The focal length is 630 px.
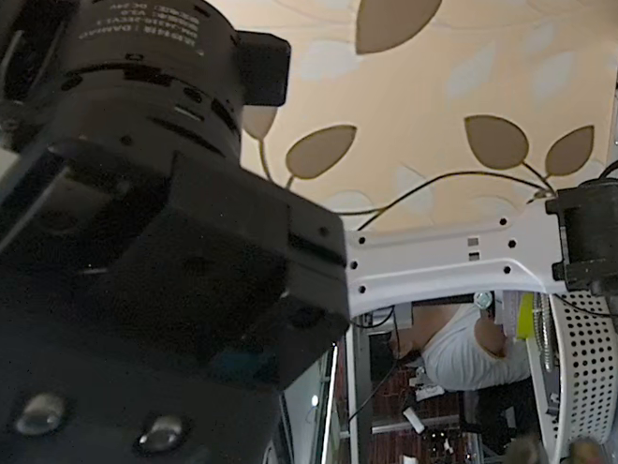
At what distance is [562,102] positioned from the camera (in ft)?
2.46

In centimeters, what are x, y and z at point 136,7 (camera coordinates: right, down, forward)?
(-5.3, -7.0, 23.5)

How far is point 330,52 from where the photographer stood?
0.76 metres

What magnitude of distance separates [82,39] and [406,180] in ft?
2.16

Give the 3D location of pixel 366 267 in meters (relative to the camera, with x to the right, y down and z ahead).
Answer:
(0.044, 0.024, 0.492)

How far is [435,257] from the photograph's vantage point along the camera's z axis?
1.585 ft

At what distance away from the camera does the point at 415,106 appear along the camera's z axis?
0.79 meters

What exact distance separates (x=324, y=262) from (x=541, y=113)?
66.4 centimetres

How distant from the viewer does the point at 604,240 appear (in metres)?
0.45

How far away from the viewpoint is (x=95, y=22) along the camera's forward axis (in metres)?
0.23

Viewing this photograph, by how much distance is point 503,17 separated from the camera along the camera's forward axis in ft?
2.28

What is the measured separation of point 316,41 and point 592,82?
340 mm

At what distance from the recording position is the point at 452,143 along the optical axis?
2.665 ft

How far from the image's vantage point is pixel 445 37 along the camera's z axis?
723 millimetres

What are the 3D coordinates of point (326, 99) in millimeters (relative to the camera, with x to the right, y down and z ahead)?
(21, -150, 799)
